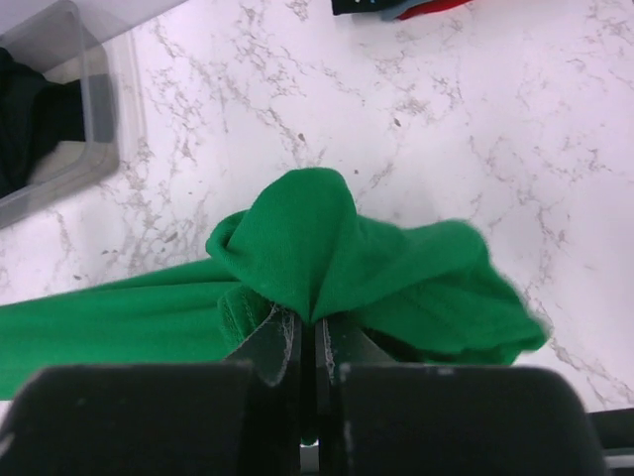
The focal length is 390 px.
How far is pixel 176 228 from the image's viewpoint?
0.567 m

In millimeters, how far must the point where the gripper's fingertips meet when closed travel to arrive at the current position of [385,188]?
349

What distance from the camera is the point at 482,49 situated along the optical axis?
0.470 m

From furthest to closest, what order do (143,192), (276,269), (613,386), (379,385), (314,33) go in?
(143,192), (314,33), (613,386), (276,269), (379,385)

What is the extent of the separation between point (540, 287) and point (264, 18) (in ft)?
1.744

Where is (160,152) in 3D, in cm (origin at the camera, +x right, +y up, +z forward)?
(-24.1, 13.6, 60.3)

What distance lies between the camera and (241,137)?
560mm

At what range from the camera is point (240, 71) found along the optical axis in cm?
58.2

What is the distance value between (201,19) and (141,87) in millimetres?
150

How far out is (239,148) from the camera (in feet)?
1.829

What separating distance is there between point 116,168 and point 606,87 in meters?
0.678

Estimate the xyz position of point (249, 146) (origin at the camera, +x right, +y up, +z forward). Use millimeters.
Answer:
(-94, 132, 552)

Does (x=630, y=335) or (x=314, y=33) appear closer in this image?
(x=630, y=335)

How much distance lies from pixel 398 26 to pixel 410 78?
8.2 cm

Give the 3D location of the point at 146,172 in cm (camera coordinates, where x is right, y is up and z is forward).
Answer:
(-26.6, 10.5, 60.5)

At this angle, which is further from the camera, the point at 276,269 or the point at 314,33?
the point at 314,33

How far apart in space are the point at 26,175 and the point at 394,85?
643 millimetres

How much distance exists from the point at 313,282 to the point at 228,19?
62.0 centimetres

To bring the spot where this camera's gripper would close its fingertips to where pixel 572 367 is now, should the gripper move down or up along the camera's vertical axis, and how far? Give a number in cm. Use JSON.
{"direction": "down", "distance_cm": 10.7}

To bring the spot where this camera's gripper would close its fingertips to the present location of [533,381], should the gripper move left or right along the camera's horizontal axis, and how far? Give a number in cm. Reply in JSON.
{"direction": "right", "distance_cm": 2.1}

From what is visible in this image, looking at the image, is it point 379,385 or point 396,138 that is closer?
point 379,385

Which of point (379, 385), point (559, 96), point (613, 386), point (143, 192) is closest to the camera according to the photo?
point (379, 385)

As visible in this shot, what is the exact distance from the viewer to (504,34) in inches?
18.30

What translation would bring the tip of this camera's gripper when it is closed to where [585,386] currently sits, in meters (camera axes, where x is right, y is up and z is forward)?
(0.267, -0.124, 0.227)

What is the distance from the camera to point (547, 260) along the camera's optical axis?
15.98 inches

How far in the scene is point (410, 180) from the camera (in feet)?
1.538

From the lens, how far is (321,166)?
1.675 ft
